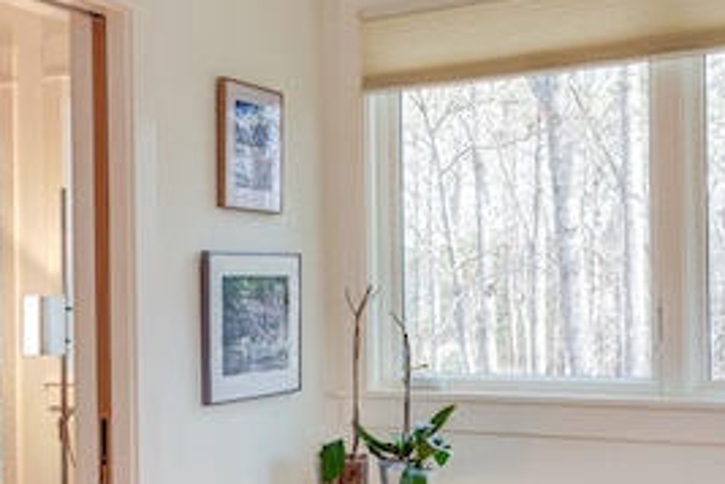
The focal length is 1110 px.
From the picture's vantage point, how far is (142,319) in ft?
8.96

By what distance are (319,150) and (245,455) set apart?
3.35 feet

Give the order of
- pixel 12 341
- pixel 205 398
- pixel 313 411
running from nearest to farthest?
pixel 205 398
pixel 313 411
pixel 12 341

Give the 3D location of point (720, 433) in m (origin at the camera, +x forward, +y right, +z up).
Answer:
(3.04, 0.95, -0.51)

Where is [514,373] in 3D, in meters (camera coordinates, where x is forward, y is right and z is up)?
(3.41, 0.45, -0.40)

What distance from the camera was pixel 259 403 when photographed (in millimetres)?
3211

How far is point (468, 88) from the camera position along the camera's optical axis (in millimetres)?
3524

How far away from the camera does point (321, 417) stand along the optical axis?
11.6 ft

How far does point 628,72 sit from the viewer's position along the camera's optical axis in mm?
3300

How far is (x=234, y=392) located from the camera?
3064mm

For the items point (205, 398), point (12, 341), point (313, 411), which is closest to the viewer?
point (205, 398)

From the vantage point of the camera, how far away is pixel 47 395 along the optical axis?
4.17 metres

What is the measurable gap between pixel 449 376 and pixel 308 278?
53 cm

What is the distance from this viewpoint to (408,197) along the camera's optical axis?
3575mm

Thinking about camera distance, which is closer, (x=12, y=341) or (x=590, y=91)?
(x=590, y=91)

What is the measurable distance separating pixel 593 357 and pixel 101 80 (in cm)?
160

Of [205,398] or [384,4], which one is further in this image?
[384,4]

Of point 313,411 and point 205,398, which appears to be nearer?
point 205,398

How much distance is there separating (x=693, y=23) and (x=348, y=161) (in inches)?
42.3

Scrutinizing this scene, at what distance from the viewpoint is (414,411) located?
345cm

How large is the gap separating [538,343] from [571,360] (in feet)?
0.36

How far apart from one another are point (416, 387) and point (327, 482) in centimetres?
50

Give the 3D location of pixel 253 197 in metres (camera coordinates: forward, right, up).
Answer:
(3.19, -0.31, 0.13)
